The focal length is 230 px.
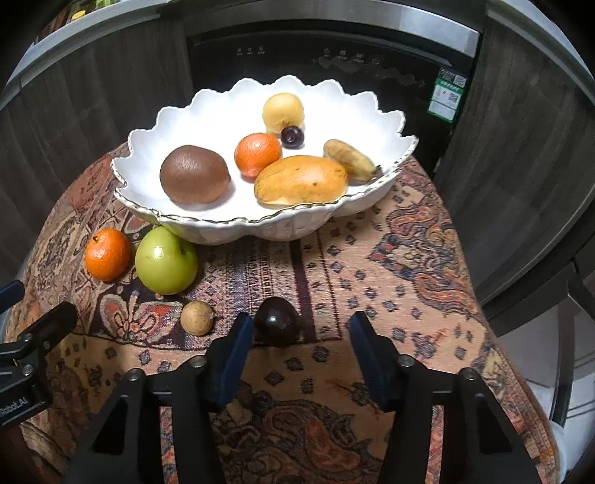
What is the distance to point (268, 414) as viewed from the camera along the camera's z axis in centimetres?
11.1

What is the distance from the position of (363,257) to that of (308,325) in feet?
0.223

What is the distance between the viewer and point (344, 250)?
176 mm

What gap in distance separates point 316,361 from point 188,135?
0.278 meters

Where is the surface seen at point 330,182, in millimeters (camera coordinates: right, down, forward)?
(22, -55, 166)

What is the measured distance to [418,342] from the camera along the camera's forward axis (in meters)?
0.133

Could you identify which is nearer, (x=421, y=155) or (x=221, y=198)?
(x=221, y=198)

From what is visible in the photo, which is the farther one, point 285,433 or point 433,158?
point 433,158

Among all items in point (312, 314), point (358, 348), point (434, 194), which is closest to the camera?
point (358, 348)

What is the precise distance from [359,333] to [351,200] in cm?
7.3

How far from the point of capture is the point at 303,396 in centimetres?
11.8

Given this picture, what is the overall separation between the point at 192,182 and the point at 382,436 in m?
0.224

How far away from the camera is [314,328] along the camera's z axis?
0.467 ft

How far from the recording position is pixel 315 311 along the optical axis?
0.149 metres

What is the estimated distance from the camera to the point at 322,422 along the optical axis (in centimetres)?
10.8

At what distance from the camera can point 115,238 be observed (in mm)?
146

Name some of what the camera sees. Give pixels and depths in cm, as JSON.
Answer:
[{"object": "mango", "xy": [301, 180], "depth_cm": 16.6}, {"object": "white scalloped bowl", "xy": [208, 112], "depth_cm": 24.5}, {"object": "kiwi", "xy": [193, 174], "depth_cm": 16.0}, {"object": "black built-in appliance", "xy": [335, 60], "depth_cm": 27.2}, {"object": "dark plum", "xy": [277, 324], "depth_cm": 12.5}]

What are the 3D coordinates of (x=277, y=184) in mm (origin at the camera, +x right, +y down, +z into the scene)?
(-18, -56, 172)
